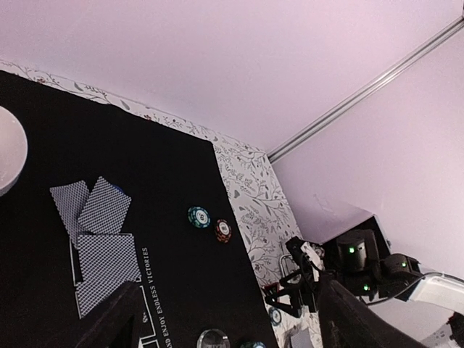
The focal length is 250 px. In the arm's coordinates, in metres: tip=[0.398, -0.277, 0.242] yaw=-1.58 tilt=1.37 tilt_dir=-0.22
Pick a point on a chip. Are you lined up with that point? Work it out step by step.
Chip: pixel (222, 230)
Going straight down, the gripper lands at: (78, 324)
Offset right in the image ≈ 0.205 m
Offset up in the image ≈ 0.235 m
Image right, in the arm's axes = (cos(yaw), sin(yaw)) = (cos(-1.58), sin(-1.58)) = (-0.009, -1.000)
Image up, in the arm's axes = (-sin(yaw), cos(yaw)) = (1.000, -0.009)
Move = offset right × image right + offset up × image up = 0.205 × (-0.009, -1.000) + 0.235 × (1.000, -0.009) = (0.233, -0.207) m
Target = tip + move = (0.398, -0.277) + (0.233, -0.207) = (0.631, -0.484) m
Distance to move = √(0.233² + (-0.207)²) = 0.312 m
Lined up (within 0.02 m)? 0.312 ≥ 0.02, so no
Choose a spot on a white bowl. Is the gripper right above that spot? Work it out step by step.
White bowl: pixel (18, 139)
Going straight down, the gripper lands at: (78, 324)
Offset right in the image ≈ -0.156 m
Offset up in the image ≈ 0.141 m
Image right, in the arm's axes = (cos(yaw), sin(yaw)) = (cos(-1.58), sin(-1.58)) = (-0.009, -1.000)
Image up, in the arm's axes = (-sin(yaw), cos(yaw)) = (1.000, -0.009)
Move = offset right × image right + offset up × image up = -0.156 × (-0.009, -1.000) + 0.141 × (1.000, -0.009) = (0.142, 0.155) m
Target = tip + move = (0.398, -0.277) + (0.142, 0.155) = (0.540, -0.122) m
Distance to move = √(0.142² + 0.155²) = 0.210 m
Lined up (within 0.02 m)? 0.210 ≥ 0.02, so no
